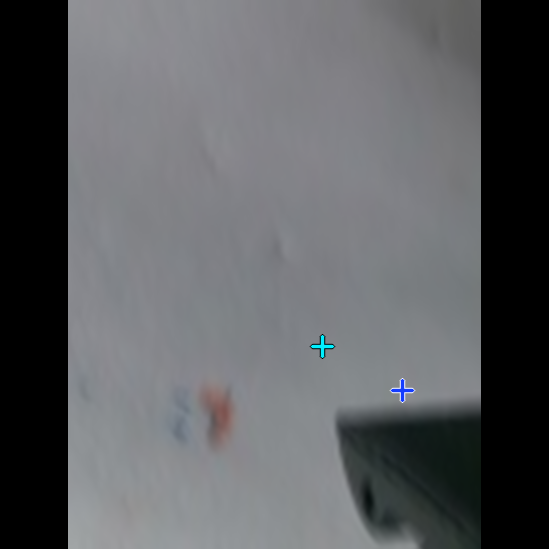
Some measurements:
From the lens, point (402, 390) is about 5.9 inches away.
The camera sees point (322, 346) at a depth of 5.7 inches.
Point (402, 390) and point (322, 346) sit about 0.7 inches from each other.
